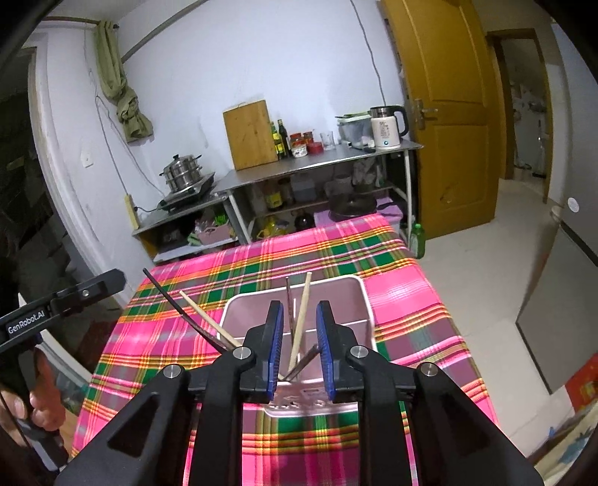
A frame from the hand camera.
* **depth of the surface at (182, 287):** 546 mm
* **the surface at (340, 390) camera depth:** 66 mm
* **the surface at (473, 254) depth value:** 1253 mm
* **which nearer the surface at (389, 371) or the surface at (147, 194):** The surface at (389, 371)
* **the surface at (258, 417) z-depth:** 247 mm
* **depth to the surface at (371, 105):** 1318 mm
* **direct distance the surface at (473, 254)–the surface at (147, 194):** 2396 mm
